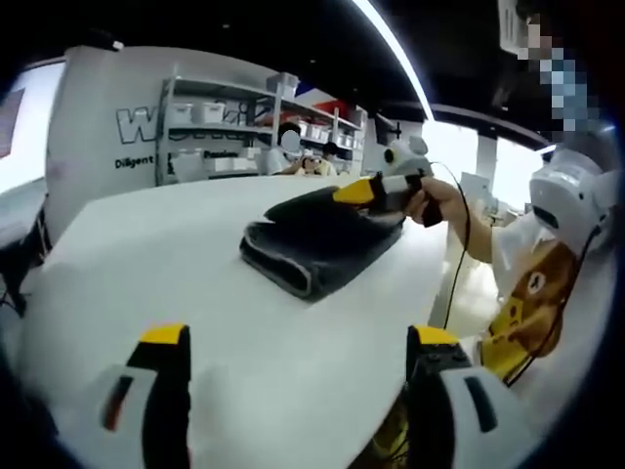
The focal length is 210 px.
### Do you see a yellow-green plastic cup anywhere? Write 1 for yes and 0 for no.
0

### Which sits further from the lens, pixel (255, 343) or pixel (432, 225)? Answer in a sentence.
Of the pair pixel (432, 225) and pixel (255, 343), the one farther out is pixel (432, 225).

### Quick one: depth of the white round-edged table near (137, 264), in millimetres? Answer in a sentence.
The white round-edged table near (137, 264) sits 228 mm from the camera.

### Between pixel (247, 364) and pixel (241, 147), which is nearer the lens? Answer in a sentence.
Of pixel (247, 364) and pixel (241, 147), the one nearer the lens is pixel (247, 364).

